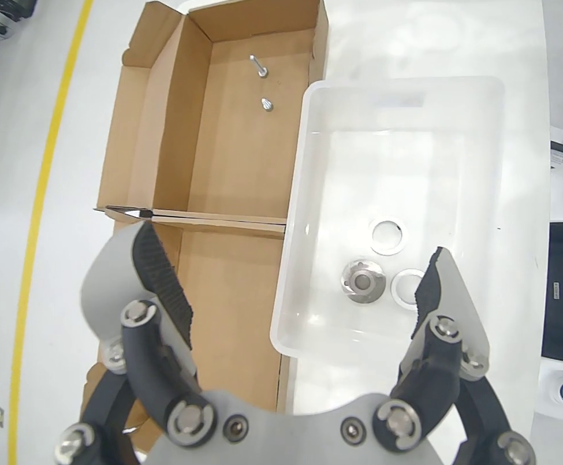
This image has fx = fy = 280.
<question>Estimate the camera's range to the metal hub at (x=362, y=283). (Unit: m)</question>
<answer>0.34 metres</answer>
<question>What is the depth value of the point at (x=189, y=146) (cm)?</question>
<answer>45 centimetres</answer>
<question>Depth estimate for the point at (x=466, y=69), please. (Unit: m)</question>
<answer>0.34 metres</answer>
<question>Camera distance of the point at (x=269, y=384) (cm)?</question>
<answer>38 centimetres</answer>
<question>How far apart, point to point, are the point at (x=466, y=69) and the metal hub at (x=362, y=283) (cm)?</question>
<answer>31 centimetres</answer>
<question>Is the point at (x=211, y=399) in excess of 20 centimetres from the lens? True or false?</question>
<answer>false</answer>
